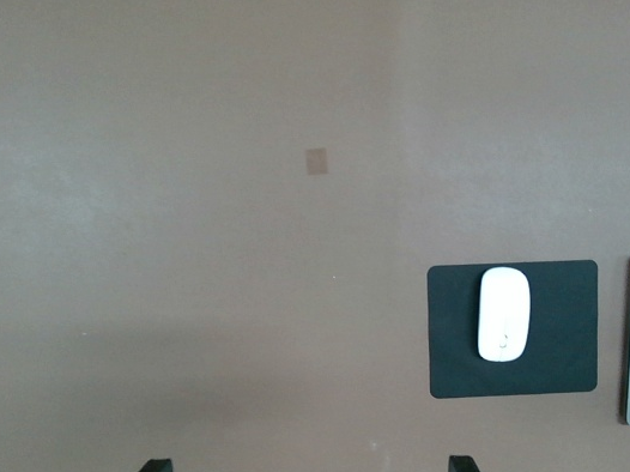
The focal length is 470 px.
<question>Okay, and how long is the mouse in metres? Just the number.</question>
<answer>0.112</answer>
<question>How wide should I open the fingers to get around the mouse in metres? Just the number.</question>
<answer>0.061</answer>
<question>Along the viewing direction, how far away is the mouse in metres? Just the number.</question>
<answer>0.547</answer>
